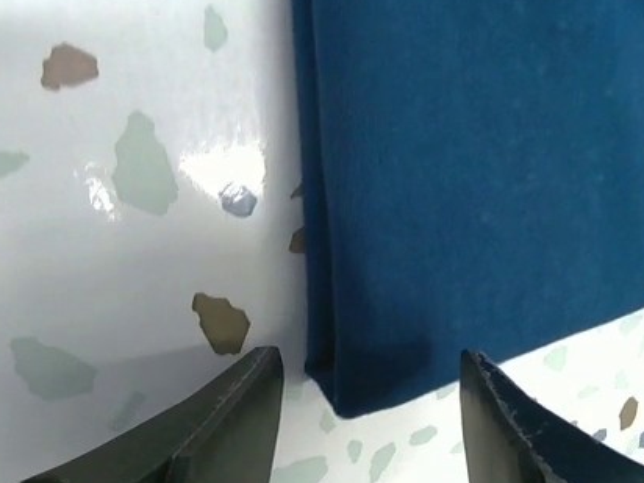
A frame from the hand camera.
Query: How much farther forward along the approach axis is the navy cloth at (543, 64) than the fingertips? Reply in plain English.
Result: Around 2.8 in forward.
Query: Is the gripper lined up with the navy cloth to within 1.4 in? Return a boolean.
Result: False
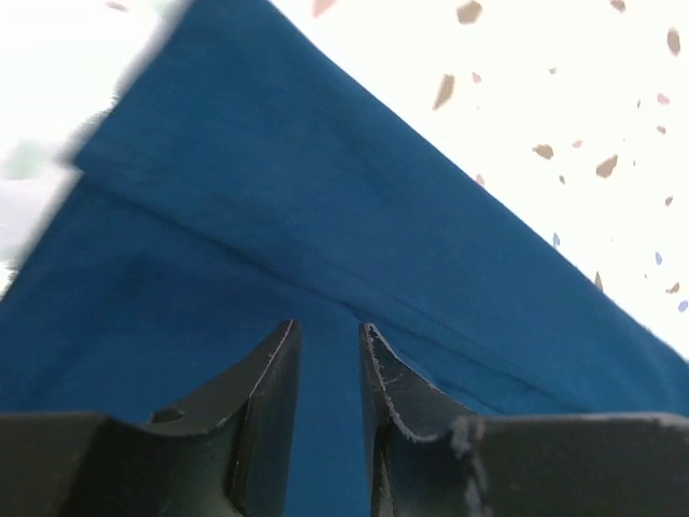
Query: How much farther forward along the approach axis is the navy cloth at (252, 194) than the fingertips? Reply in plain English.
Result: Around 2.7 in forward.
